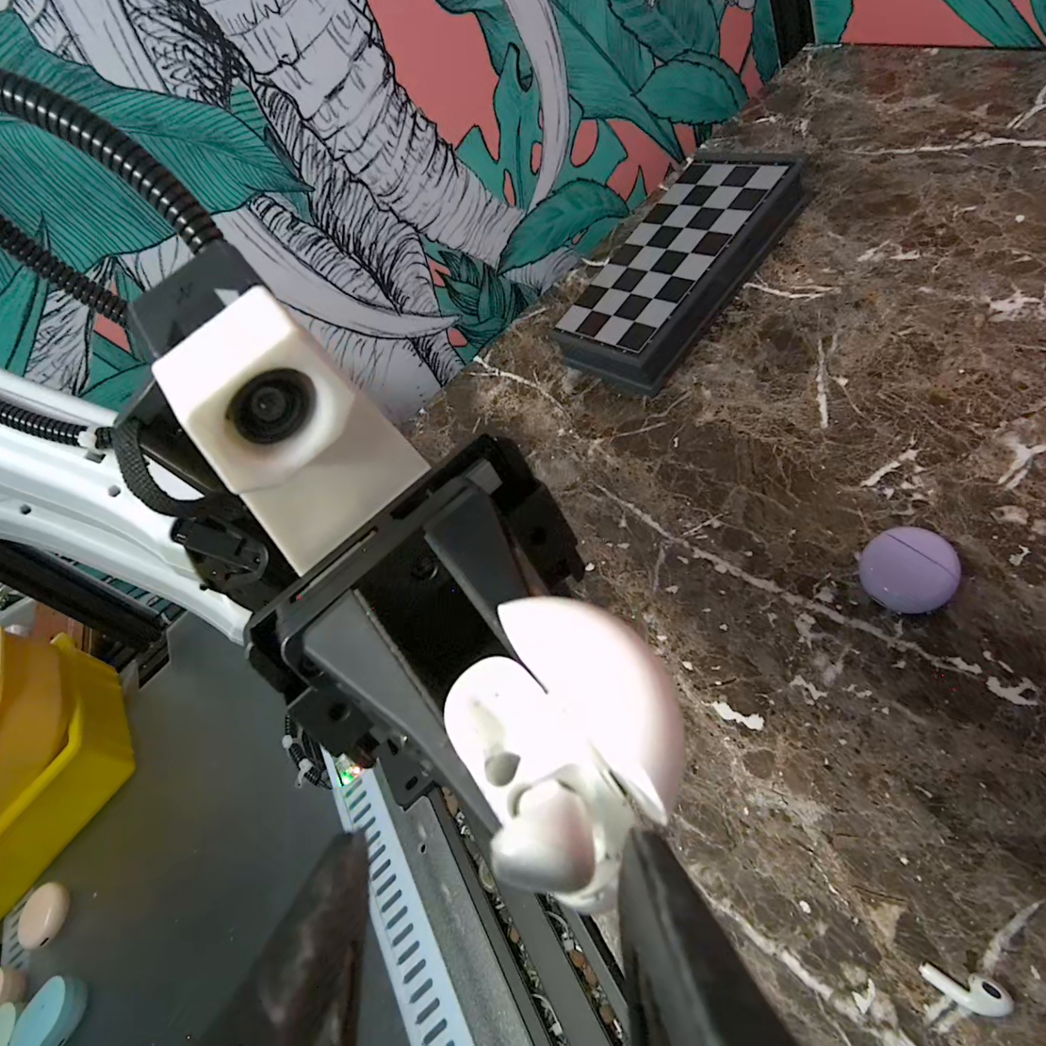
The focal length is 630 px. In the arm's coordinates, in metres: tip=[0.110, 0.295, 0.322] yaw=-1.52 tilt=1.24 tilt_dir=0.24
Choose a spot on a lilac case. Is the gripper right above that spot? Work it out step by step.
Lilac case: pixel (910, 570)
Spot straight below the gripper: (537, 883)
Error right in the image ≈ 0.119 m
Error up in the image ≈ 0.190 m
Image right, in the arm's axes = (cos(yaw), sin(yaw)) = (cos(-1.52), sin(-1.52)) = (0.051, -0.999)
Image up, in the arm's axes = (-sin(yaw), cos(yaw)) = (0.999, 0.051)
Move = error right × image right + error up × image up = 0.119 × (0.051, -0.999) + 0.190 × (0.999, 0.051) = (0.196, -0.109) m
Goal = tip + move = (0.110, 0.295) + (0.196, -0.109) = (0.306, 0.186) m
Distance to move = √(0.196² + (-0.109)²) = 0.224 m
Lined up (within 0.02 m)? 0.224 ≥ 0.02, so no
